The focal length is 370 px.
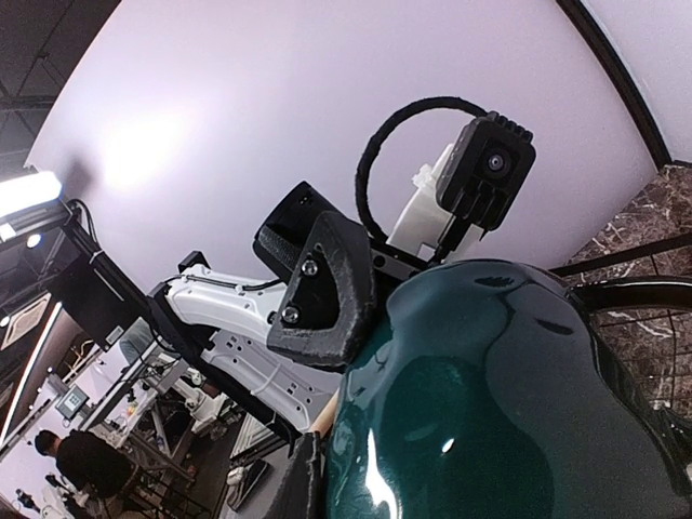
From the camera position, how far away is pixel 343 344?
0.10 meters

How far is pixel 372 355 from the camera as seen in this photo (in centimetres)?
8.9

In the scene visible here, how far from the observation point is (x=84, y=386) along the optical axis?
113.08 inches

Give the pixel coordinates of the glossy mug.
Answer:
(487, 389)

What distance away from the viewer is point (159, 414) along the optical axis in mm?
3331

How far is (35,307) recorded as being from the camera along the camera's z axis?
146.53 inches

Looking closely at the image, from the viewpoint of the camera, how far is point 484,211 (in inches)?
6.95

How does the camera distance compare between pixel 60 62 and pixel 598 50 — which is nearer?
pixel 598 50

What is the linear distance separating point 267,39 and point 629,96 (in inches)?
26.11

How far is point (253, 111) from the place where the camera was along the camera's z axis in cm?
58.3

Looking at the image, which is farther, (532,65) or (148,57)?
(148,57)

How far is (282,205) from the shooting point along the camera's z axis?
0.24 metres

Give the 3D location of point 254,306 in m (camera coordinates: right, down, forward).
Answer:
(-0.078, 0.044, 0.348)

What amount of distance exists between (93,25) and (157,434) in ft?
12.52

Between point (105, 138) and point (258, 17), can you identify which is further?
point (105, 138)

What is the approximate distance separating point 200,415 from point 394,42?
4.390 ft

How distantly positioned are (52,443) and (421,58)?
312.5 centimetres

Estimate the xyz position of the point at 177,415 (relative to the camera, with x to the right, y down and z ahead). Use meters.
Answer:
(-1.676, 1.648, 3.455)
